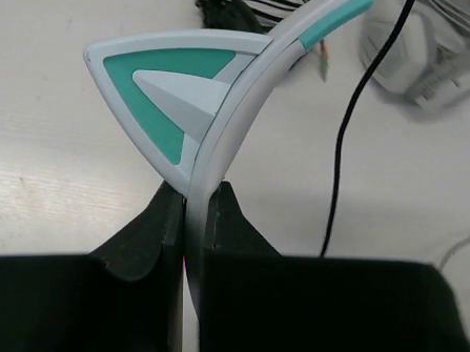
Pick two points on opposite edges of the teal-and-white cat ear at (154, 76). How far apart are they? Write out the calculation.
Actual span ≈ 3.9 cm
Edge pixels: (94, 44), (217, 111)
Span in the image = √((217 - 94)² + (111 - 44)²) = 140 px
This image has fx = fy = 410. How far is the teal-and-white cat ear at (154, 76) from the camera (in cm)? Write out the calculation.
Depth = focal length · actual span / span in the image = 410 · 3.9 / 140 = 11.4 cm
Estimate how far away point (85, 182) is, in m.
0.471
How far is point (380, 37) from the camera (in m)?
0.525
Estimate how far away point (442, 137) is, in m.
0.579
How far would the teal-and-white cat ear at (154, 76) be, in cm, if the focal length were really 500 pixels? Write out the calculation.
Depth = focal length · actual span / span in the image = 500 · 3.9 / 140 = 13.9 cm
